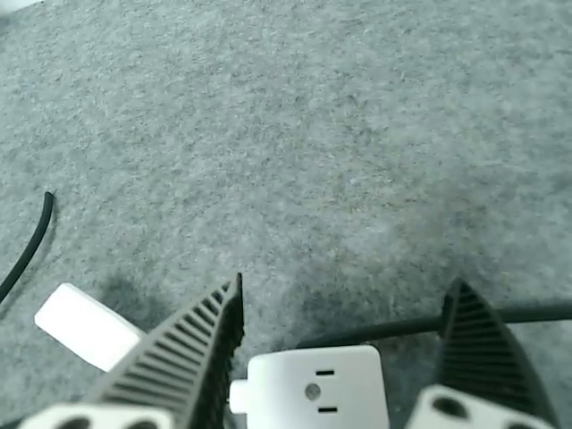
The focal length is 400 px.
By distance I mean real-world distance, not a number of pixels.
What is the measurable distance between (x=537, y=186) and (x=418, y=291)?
0.241 feet

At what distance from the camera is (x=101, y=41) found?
329 millimetres

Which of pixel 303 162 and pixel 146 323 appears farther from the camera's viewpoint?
pixel 303 162

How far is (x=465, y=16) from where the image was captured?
245 millimetres

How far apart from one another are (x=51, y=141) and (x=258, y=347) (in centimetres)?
21.6

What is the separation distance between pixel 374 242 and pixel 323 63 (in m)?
0.129

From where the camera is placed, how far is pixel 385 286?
0.177 m

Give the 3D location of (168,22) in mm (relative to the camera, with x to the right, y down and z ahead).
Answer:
(-91, -151, 319)

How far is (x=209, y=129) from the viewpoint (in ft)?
0.826

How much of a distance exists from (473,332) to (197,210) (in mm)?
160

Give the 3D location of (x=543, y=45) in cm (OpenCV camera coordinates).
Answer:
(14.2, -9.3, 22.0)

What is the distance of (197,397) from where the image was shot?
8.0 centimetres

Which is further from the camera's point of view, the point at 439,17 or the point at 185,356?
the point at 439,17

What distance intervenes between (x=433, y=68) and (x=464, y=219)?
98 millimetres

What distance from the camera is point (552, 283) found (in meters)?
0.162

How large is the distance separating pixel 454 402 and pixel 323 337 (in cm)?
10.3

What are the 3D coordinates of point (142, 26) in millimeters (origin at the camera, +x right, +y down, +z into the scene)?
(-114, -151, 325)

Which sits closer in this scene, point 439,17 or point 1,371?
point 1,371

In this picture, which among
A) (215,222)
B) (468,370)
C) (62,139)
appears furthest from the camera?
(62,139)

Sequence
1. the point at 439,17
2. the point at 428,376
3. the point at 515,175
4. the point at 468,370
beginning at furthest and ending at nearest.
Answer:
the point at 439,17 > the point at 515,175 > the point at 428,376 > the point at 468,370

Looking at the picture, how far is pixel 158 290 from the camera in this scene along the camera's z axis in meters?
0.205

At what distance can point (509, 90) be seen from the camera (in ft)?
0.693

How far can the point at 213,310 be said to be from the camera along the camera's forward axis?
10.8 centimetres
